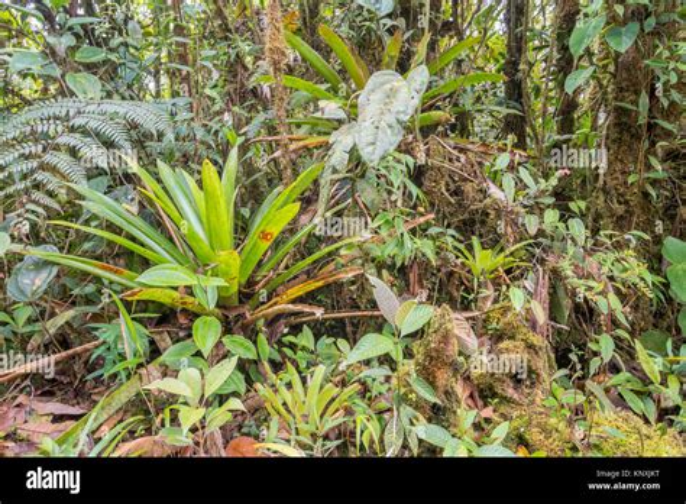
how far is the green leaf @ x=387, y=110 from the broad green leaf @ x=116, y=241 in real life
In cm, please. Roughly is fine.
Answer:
78 cm
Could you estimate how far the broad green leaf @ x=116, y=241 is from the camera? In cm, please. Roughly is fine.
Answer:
153 cm
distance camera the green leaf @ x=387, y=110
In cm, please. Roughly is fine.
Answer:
151 cm
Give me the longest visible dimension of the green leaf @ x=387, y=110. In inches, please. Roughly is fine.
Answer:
11 in
